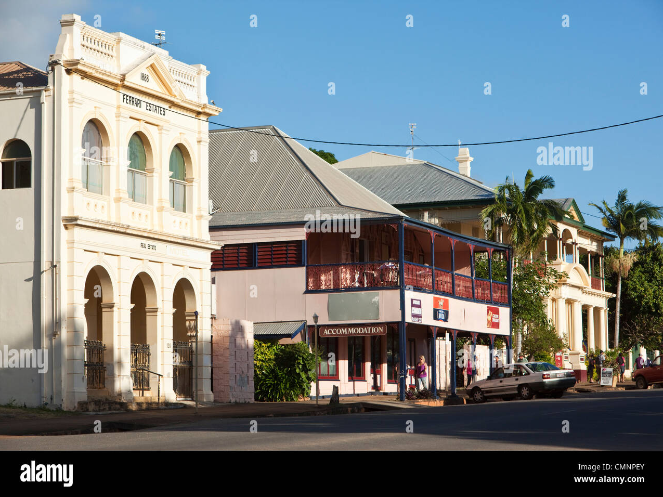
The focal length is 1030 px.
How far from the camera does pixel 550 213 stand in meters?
45.1

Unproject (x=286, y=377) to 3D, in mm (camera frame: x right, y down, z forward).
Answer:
(-1414, 4087, 32532)

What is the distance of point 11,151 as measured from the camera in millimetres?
26600

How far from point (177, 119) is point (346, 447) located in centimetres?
1778

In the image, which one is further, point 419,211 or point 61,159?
point 419,211

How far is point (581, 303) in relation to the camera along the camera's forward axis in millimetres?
55427

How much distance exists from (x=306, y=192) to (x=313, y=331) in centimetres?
498

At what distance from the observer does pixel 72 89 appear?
85.1 feet

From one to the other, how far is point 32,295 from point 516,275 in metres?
24.2

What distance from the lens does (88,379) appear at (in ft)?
87.3

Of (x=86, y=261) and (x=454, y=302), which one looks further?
(x=454, y=302)

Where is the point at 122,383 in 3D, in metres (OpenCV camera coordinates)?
(-5.50, 3.57, 27.11)

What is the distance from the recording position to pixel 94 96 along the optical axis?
26.8 meters

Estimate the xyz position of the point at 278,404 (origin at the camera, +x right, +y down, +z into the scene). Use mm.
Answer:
(-1529, 4548, 29939)

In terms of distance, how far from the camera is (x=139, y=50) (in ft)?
94.6

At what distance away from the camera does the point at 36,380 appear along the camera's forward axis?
25.5m

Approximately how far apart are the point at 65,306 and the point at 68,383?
1.91 metres

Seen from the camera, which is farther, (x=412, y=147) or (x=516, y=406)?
(x=412, y=147)

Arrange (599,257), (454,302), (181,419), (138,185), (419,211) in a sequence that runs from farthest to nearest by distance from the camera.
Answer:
1. (599,257)
2. (419,211)
3. (454,302)
4. (138,185)
5. (181,419)

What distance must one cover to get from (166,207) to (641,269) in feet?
137

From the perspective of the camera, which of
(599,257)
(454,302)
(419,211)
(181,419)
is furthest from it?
(599,257)

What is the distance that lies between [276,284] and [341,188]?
4885 millimetres

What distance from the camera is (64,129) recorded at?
2574cm
